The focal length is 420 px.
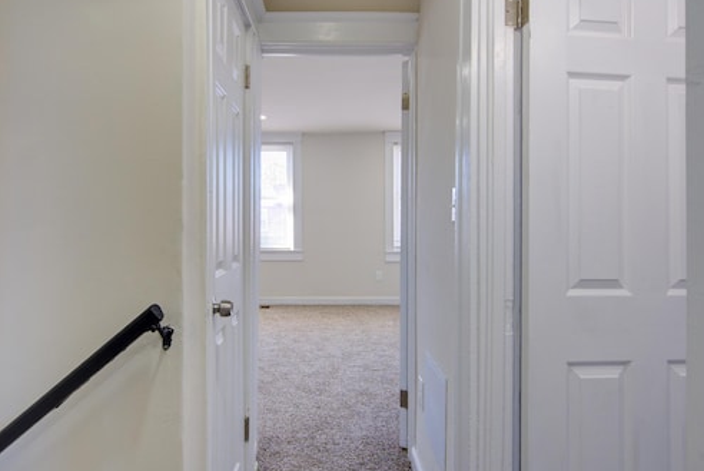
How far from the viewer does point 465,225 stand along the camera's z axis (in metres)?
1.26

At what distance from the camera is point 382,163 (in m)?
6.16

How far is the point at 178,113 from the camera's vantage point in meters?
0.99

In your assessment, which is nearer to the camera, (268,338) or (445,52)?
(445,52)

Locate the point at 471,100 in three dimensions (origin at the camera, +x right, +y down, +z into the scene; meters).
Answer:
(0.35, -0.39, 1.23)

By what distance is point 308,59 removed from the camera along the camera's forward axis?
3514mm

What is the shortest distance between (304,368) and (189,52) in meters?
2.92

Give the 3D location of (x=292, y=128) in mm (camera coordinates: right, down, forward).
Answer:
(-836, -1495, 5828)

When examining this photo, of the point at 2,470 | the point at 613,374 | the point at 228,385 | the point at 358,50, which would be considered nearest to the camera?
the point at 2,470

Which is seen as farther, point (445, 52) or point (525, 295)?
point (445, 52)

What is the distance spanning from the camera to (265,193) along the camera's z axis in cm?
608

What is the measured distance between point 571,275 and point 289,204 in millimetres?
5257

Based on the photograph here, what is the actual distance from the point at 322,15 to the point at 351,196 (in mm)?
4157

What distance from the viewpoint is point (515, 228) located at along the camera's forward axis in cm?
122

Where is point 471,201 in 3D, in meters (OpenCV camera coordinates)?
(0.35, -0.10, 1.22)

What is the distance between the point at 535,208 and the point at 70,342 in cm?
125

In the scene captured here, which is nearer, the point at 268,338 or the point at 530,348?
the point at 530,348

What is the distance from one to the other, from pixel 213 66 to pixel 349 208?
4.92 meters

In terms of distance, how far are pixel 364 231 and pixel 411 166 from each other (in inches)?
160

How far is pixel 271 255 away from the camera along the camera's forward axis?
20.3ft

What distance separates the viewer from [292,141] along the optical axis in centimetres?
608

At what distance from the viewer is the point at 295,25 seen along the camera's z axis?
206 centimetres

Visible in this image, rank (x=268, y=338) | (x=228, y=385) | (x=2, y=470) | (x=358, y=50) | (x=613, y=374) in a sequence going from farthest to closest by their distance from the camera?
1. (x=268, y=338)
2. (x=358, y=50)
3. (x=228, y=385)
4. (x=613, y=374)
5. (x=2, y=470)
